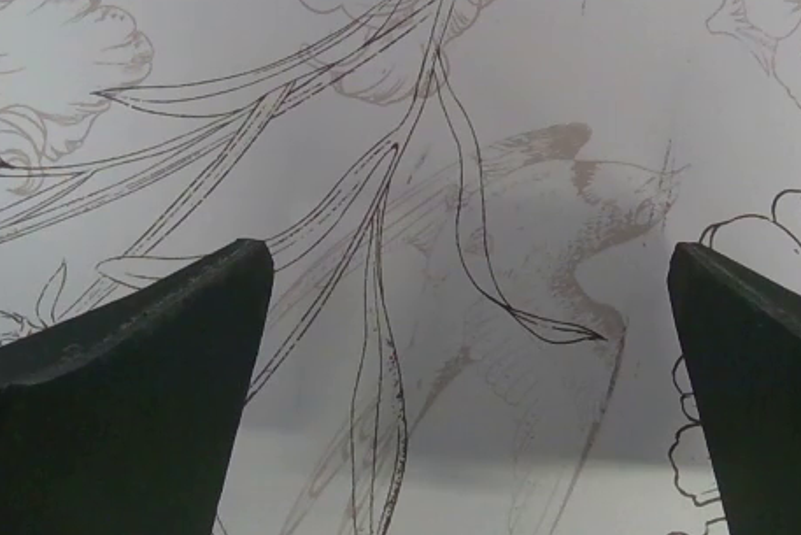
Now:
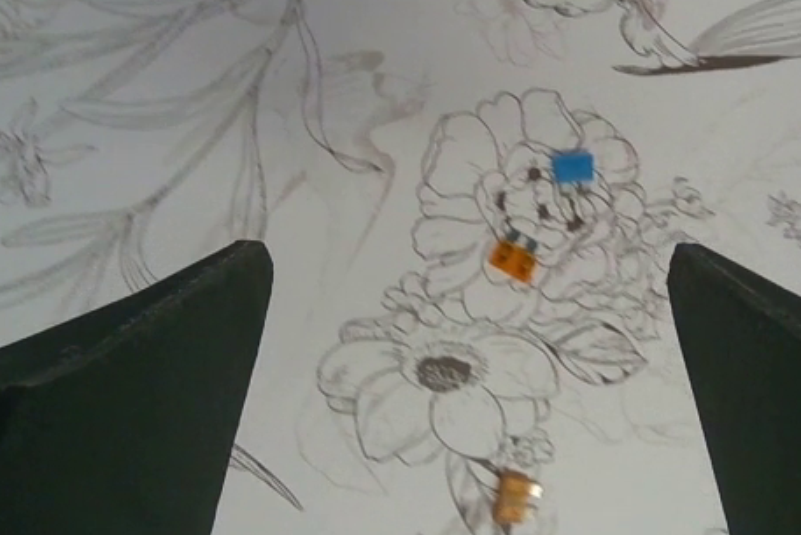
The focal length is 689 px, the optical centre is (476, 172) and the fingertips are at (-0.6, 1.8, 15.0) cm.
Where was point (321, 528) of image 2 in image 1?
out of view
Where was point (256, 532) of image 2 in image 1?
out of view
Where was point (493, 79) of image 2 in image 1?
[796, 147]
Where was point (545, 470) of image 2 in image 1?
out of view
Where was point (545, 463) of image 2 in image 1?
out of view
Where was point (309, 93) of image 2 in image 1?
[465, 210]
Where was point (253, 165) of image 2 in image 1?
[382, 344]
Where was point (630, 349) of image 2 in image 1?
out of view
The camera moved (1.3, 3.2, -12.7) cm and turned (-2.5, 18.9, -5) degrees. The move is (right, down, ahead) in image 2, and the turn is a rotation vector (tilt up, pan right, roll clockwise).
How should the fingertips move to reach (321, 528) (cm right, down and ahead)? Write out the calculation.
Same point in image 1: out of view, so can't triangulate
Estimated depth ≈ 26.3 cm
Right of the camera = (x - centre x) * depth / focal length = (321 - 476) * 26.3 / 689 = -5.9 cm
Down from the camera = (y - centre y) * depth / focal length = (528 - 172) * 26.3 / 689 = 13.6 cm
Offset = (right, down, depth) - fingertips = (-5.9, 13.6, 26.3) - (-0.6, 1.8, 15.0) = (-5.3, 11.8, 11.3) cm
If I closed now, would that point be between the fingertips? no
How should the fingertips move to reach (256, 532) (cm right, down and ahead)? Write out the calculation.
Same point in image 1: out of view, so can't triangulate
Estimated depth ≈ 25.7 cm
Right of the camera ≈ -8.3 cm
Down from the camera ≈ 13.6 cm
Offset = (right, down, depth) - fingertips = (-8.3, 13.6, 25.7) - (-0.6, 1.8, 15.0) = (-7.7, 11.8, 10.7) cm
If I closed now, would that point be between the fingertips? no
